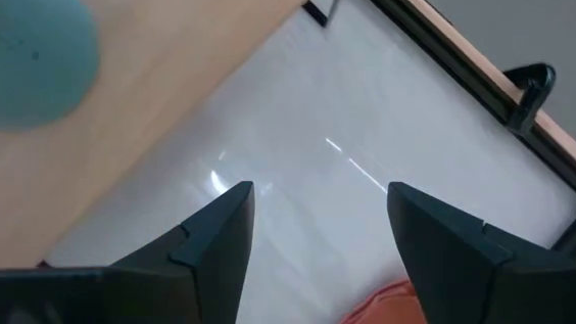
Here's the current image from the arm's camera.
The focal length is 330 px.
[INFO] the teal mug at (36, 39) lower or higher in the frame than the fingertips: higher
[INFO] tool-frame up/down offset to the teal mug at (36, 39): up 4.6 centimeters
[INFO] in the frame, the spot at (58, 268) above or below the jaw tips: below
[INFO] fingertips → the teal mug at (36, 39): 15.6 centimeters
